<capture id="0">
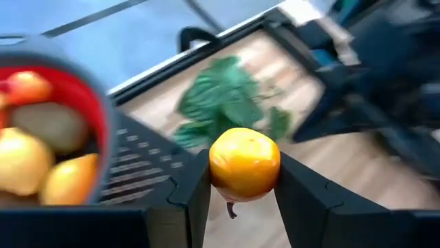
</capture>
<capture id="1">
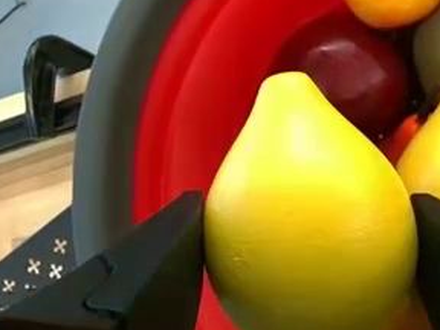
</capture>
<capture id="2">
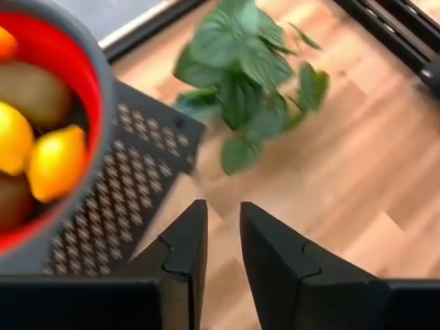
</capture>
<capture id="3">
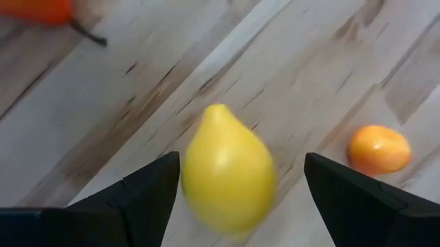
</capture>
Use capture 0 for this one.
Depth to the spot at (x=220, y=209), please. 15 in.
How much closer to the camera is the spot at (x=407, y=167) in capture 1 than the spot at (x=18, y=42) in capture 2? 4 in.
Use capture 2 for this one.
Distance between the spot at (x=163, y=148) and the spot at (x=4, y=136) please 5 in.
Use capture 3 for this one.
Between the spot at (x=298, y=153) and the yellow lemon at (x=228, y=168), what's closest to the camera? The yellow lemon at (x=228, y=168).
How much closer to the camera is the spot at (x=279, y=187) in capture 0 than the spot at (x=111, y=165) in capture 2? 6 in.
